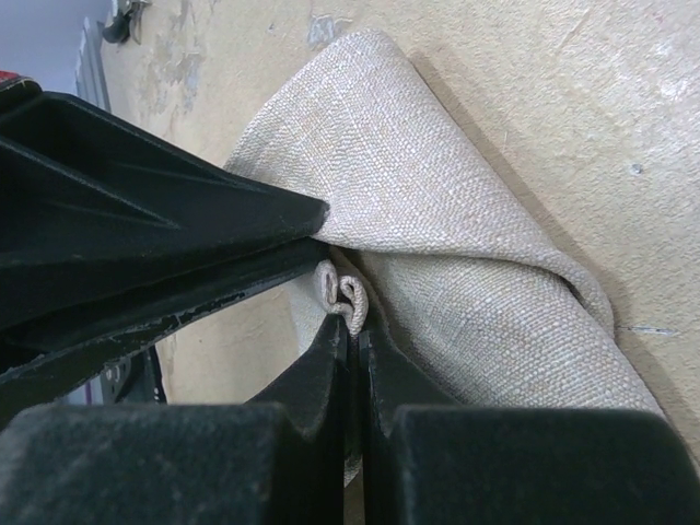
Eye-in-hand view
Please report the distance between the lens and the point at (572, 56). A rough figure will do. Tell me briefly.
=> The z-distance from the camera to the point at (572, 56) is 4 in.
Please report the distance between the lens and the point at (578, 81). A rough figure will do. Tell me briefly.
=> The z-distance from the camera to the point at (578, 81) is 4 in.
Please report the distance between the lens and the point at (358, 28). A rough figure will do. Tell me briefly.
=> The z-distance from the camera to the point at (358, 28) is 7 in.
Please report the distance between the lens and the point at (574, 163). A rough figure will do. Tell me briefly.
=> The z-distance from the camera to the point at (574, 163) is 4 in.
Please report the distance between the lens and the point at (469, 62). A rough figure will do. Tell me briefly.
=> The z-distance from the camera to the point at (469, 62) is 5 in.
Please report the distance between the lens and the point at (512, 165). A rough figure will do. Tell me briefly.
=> The z-distance from the camera to the point at (512, 165) is 5 in.
